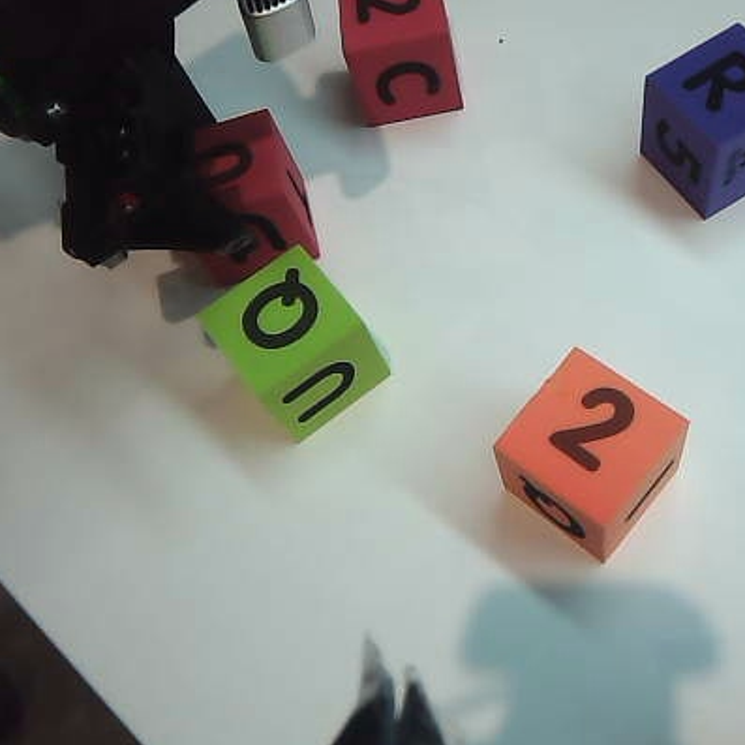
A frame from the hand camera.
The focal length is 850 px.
How far is the orange block at pixel 588,453 from the end effector fingertips (centimetres)?

21.1

Tool tip moves 50 cm along its heading. Still short of the lime-green block at pixel 288,331 afterwards? (yes/no)

no

Are you pointing at the lime-green block at pixel 288,331 closely enough that the miss is under 5 cm? (yes/no)

no

What forward advance puts the fingertips level with the red cube at pixel 396,40 (centimetres)?

35.9

